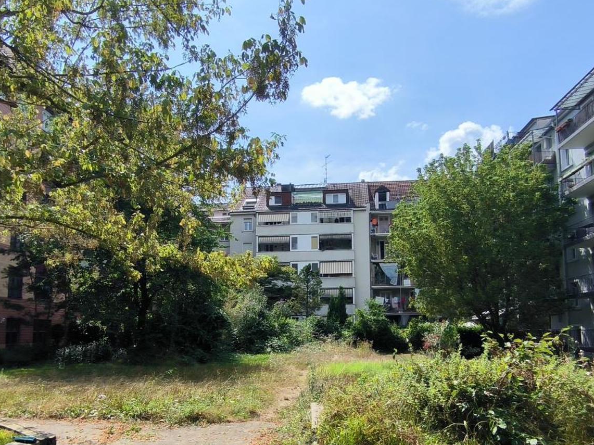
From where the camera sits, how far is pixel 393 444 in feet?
12.3

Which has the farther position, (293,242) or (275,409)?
(293,242)

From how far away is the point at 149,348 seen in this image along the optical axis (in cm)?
2252

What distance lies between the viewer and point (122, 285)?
74.3ft

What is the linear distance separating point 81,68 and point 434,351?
6060 millimetres

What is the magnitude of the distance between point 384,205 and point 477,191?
28662 millimetres

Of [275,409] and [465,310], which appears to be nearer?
[275,409]

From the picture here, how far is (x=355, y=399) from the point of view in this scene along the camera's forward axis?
488 cm

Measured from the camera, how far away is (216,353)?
79.2 ft

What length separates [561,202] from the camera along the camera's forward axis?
94.2ft

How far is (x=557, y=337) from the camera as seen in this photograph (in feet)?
16.7

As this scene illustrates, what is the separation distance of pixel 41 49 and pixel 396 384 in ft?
21.0

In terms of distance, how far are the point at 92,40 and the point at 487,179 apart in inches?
939

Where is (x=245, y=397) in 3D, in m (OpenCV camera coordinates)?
(-1.19, 4.06, 11.22)

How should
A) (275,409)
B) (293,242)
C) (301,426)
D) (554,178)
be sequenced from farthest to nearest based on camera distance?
(293,242), (554,178), (275,409), (301,426)

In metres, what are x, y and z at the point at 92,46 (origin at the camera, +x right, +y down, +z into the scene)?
(-2.78, -2.35, 7.25)

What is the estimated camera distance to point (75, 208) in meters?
9.29

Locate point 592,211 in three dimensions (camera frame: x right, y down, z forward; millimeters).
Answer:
(15870, -503, 27338)

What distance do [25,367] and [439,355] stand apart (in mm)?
20365

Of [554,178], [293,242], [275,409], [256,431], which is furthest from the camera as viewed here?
[293,242]

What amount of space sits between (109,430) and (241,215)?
46884mm

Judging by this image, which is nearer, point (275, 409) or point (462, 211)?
point (275, 409)

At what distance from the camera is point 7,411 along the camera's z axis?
990 centimetres
